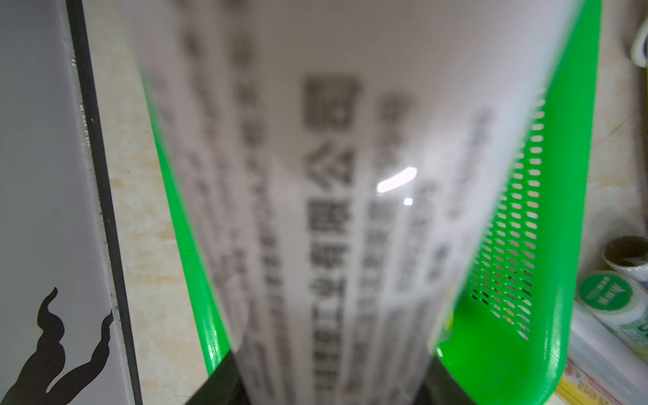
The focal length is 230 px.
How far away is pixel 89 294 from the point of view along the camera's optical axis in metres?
0.292

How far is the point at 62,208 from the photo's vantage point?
0.850 feet

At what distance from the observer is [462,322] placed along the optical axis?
0.741 ft

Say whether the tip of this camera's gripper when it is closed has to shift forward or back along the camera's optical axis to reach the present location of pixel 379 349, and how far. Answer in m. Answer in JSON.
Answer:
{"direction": "back", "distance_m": 0.048}

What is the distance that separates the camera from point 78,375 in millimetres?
286

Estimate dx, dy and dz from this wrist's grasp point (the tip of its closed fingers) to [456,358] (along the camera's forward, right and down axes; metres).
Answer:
(0.116, 0.121, 0.093)

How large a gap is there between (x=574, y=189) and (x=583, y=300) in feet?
0.617

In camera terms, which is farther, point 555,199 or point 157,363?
point 157,363

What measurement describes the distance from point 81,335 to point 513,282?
0.482 metres

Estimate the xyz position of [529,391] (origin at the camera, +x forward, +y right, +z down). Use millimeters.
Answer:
(175, 157, 144)

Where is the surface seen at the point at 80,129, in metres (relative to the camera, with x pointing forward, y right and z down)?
(0.270, -0.295, -0.072)

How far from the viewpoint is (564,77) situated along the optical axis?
0.136 meters

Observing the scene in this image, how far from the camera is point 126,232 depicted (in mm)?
251

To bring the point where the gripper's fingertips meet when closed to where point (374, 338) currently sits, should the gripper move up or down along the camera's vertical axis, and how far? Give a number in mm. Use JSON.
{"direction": "up", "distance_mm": 23}

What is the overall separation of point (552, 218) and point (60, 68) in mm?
480

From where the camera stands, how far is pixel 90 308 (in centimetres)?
29.5

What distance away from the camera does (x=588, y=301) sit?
240 mm

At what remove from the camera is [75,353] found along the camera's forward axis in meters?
0.281

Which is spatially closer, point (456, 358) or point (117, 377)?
point (456, 358)

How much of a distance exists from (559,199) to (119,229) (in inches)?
15.67

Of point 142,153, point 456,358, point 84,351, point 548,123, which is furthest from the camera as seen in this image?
point 84,351

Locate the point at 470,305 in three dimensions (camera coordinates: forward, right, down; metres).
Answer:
(0.224, 0.143, 0.103)

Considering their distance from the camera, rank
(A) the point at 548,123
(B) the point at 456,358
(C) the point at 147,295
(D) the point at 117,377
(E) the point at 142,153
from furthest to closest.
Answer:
(D) the point at 117,377 > (C) the point at 147,295 > (E) the point at 142,153 > (B) the point at 456,358 > (A) the point at 548,123

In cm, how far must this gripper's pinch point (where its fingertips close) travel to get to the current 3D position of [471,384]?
18.9

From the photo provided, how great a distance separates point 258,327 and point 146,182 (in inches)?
10.49

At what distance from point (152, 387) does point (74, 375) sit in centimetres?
9.4
